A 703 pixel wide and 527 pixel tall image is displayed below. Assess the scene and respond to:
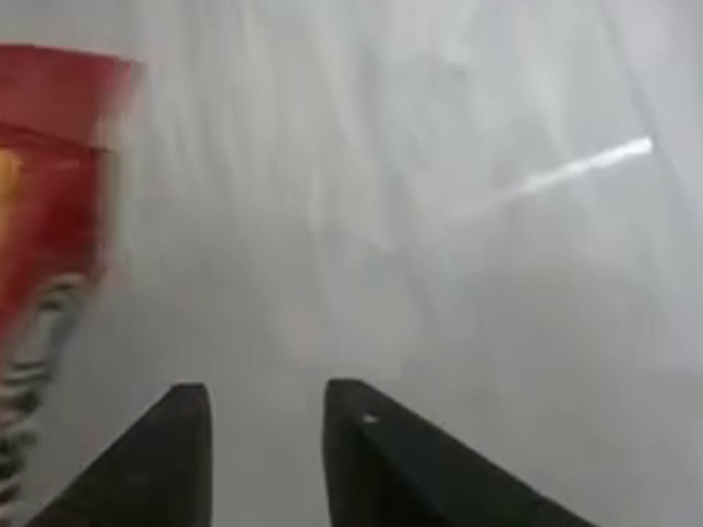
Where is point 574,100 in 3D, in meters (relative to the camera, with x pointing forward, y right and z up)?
(0.138, 0.030, 0.023)

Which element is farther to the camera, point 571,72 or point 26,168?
point 571,72

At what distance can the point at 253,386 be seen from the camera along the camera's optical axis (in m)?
0.142

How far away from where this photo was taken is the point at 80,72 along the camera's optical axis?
0.106 metres

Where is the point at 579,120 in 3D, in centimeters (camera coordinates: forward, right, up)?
(13.8, 3.1, 2.0)

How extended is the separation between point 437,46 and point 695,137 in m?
0.037

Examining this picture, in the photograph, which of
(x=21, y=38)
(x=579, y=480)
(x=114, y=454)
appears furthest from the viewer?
(x=21, y=38)

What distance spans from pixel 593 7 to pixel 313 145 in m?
0.044

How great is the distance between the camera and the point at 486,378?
136 millimetres

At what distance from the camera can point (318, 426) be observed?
140mm

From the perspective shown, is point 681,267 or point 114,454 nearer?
point 114,454

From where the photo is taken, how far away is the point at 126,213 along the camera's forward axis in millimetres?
149

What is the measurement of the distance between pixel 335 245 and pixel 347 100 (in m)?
0.022

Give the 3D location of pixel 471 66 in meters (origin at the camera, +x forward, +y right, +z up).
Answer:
(0.141, 0.017, 0.029)

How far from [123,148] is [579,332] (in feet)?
0.250

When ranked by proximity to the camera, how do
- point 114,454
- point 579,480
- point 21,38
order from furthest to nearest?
point 21,38 → point 579,480 → point 114,454

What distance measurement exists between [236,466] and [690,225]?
2.86 inches

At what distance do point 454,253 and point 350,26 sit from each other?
3.9cm

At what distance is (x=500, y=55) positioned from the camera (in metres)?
0.141

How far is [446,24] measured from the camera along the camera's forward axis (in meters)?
0.143

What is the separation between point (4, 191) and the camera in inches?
3.89

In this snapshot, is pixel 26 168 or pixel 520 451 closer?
pixel 26 168

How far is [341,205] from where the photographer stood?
0.143 m
